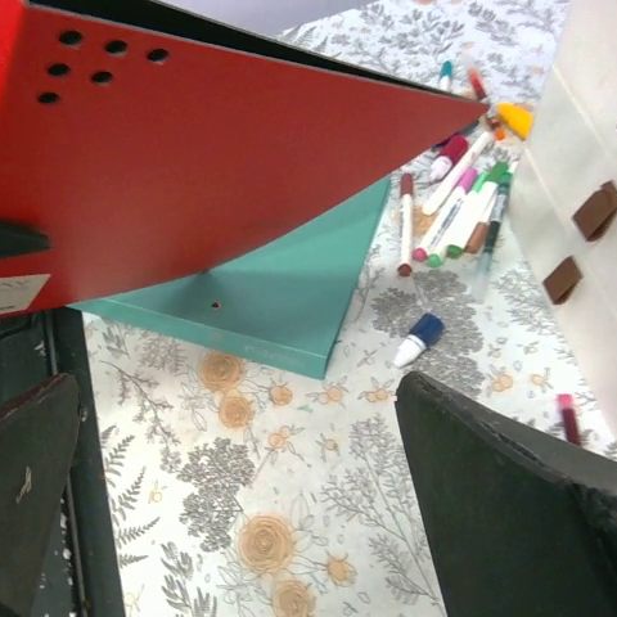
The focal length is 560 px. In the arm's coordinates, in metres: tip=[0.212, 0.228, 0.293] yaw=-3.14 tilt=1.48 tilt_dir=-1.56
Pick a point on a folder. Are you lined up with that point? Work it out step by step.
Folder: at (169, 135)
Where the gripper would land if lowered straight down: (307, 573)
Error right in the picture ≈ -0.035 m
Error up in the picture ≈ 0.138 m
Picture right, in the arm's axes = (cos(yaw), sin(yaw)) = (cos(-3.14), sin(-3.14)) = (-1.000, -0.002)
Picture up, in the arm's axes = (-sin(yaw), cos(yaw)) = (0.002, -1.000)
Move = error right * picture right + error up * picture up = -0.035 * (-1.000, -0.002) + 0.138 * (0.002, -1.000) = (0.035, -0.138) m
New position = tip + move = (0.212, 0.228) + (0.035, -0.138) = (0.247, 0.090) m
Distance to move = sqrt(0.035^2 + (-0.138)^2) = 0.142 m
Lined up (within 0.02 m)? 0.142 >= 0.02, so no
